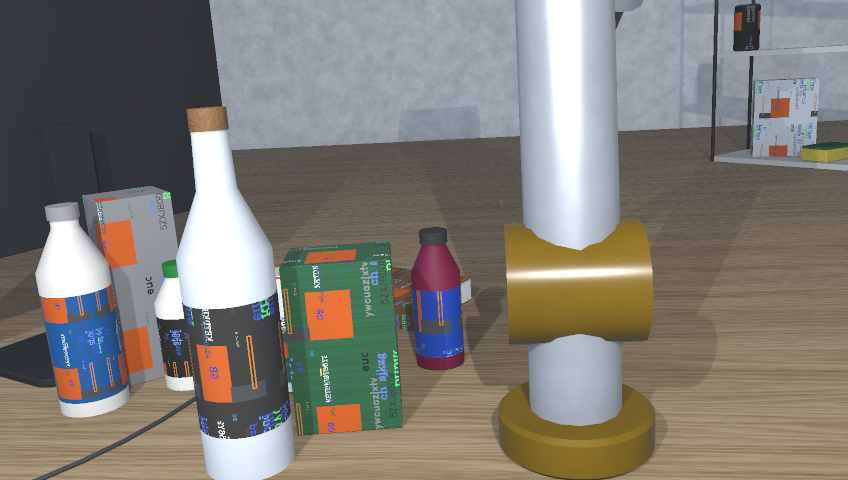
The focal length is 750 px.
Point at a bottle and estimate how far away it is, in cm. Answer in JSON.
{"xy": [437, 303], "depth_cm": 79.1}
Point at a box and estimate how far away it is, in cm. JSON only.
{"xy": [135, 267], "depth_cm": 80.3}
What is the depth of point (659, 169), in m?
2.064
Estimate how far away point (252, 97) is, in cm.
330.8
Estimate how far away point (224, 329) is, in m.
0.580
